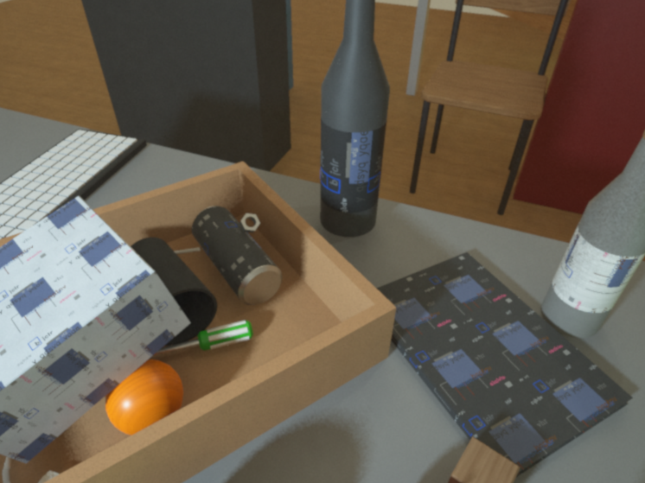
### How much distance separates the camera from the point at (x=573, y=481)? (in centimeters) Tell me briefly.
Around 38.3 centimeters.

### Range to the keyboard located at (x=51, y=182)? (in centimeters) Answer in a sentence.
I'd say 67.0 centimeters.

### the depth at the can located at (x=236, y=256)? (in centimeters) Tell me briefly.
Approximately 50.3 centimeters.

